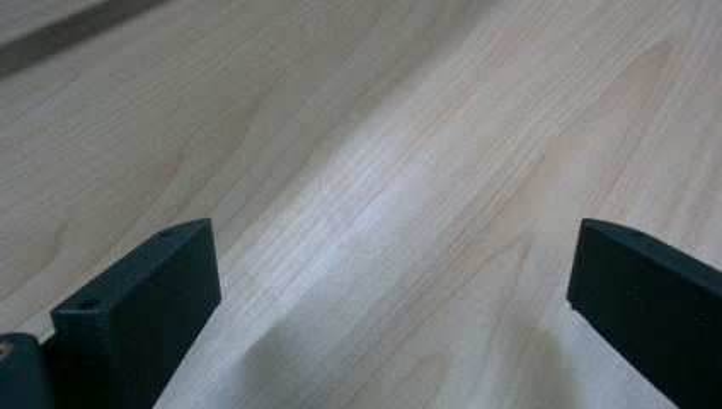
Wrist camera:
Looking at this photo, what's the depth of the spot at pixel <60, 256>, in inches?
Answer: 6.0 inches.
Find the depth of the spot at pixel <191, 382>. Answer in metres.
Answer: 0.124 metres.
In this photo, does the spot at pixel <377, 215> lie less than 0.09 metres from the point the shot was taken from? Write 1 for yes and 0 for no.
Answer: 0
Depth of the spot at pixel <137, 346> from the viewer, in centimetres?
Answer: 6.4 centimetres.
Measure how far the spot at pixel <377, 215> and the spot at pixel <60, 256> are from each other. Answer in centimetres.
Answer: 13.3 centimetres.
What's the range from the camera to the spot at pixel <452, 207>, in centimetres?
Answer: 16.1 centimetres.
